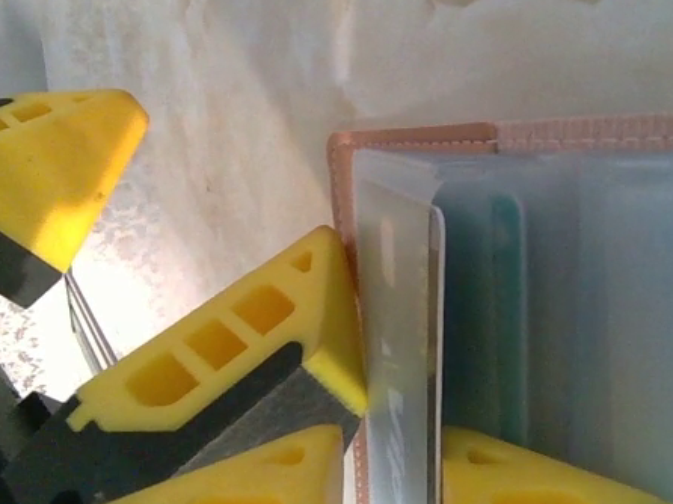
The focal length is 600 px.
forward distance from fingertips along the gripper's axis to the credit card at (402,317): 0.02 meters.
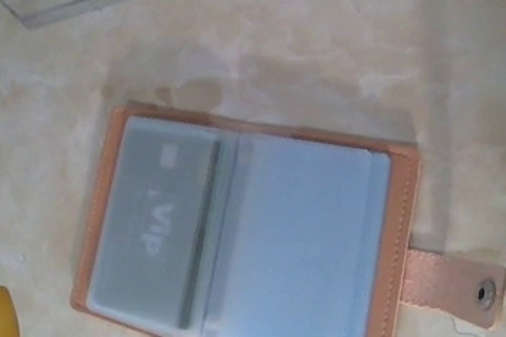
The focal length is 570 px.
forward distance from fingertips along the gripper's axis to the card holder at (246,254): 0.13 meters.
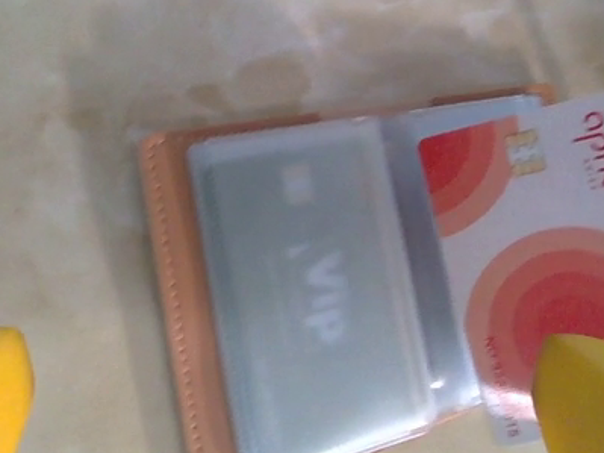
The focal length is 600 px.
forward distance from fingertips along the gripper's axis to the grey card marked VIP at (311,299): 0.06 meters.
